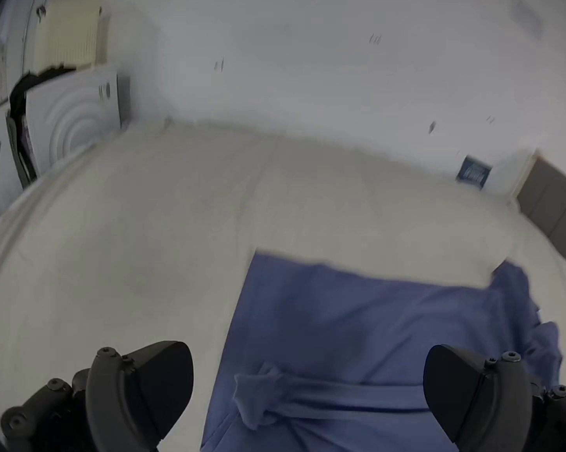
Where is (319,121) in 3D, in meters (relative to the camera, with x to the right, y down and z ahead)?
(0.150, -0.458, 0.899)

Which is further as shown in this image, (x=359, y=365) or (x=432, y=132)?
(x=432, y=132)

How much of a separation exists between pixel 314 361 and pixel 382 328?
4.04 inches

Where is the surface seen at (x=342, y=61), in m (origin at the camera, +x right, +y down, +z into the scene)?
(0.217, -0.673, 0.721)

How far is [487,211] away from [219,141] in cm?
100.9

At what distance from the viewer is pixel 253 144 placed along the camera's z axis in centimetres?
71.8

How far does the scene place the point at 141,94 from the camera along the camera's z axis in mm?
992

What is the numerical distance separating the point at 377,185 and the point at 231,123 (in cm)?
76.5

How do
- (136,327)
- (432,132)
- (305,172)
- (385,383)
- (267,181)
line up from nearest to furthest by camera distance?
1. (385,383)
2. (136,327)
3. (267,181)
4. (305,172)
5. (432,132)

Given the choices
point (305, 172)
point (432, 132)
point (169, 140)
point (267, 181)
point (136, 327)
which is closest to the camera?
point (136, 327)

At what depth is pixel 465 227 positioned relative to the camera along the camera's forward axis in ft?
1.528

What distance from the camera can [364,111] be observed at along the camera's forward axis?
0.819 meters

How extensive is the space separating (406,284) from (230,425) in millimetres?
311

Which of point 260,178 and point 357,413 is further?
point 260,178

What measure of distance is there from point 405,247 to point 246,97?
3.015 feet

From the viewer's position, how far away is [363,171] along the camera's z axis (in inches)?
25.81

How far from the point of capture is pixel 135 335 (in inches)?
8.28

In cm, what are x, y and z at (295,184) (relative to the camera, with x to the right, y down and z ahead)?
(2.9, -9.7, 51.3)

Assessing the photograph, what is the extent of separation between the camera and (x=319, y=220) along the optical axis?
412 mm

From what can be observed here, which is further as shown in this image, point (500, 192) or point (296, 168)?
point (500, 192)

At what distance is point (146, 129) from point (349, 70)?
2.855 ft

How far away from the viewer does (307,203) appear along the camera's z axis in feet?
1.487

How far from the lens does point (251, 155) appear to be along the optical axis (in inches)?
24.84
